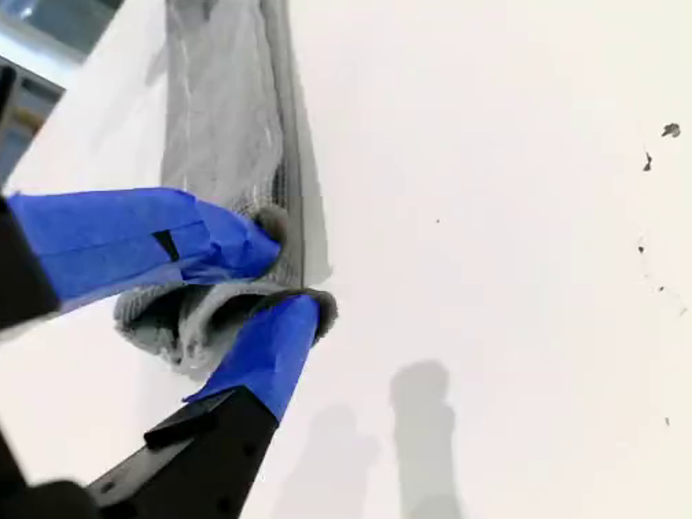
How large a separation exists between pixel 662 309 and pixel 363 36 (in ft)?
0.608

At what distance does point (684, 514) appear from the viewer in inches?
4.60

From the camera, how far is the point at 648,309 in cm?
13.5

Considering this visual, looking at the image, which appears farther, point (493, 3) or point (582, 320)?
point (493, 3)

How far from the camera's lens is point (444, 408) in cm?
16.5

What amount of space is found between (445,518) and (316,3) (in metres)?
0.256

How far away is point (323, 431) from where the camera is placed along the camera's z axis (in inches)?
7.73

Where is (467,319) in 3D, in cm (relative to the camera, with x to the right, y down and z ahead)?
(3.3, 1.6, 17.0)

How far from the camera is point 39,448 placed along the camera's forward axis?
0.348m

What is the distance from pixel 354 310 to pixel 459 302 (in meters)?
0.043

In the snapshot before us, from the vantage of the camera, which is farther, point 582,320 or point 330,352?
point 330,352

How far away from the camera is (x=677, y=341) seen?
128 millimetres

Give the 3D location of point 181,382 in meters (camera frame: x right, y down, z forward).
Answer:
(-0.069, 0.052, 0.266)

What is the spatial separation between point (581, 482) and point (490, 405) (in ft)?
0.094

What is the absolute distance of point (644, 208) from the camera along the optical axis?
14.3cm

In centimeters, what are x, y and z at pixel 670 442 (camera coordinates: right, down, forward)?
(6.4, 3.6, 12.3)

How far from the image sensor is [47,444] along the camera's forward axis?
0.343 metres

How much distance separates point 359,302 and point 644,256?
0.303 ft

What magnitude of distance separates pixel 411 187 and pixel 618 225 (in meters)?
0.076

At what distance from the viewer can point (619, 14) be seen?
0.552 ft
